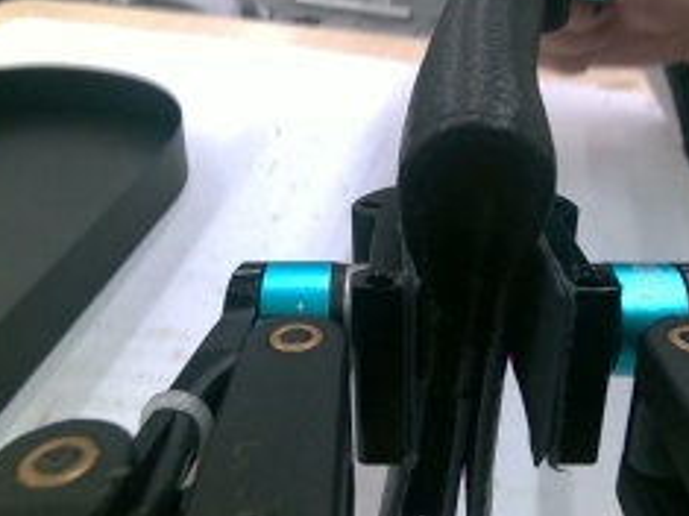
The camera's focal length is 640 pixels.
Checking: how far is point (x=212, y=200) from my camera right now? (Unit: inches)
12.6
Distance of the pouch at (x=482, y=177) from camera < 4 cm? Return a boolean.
false
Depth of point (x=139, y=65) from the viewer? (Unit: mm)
453
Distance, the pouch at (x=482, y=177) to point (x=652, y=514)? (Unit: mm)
42
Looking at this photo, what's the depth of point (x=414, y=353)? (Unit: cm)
8.4
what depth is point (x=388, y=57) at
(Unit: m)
0.526
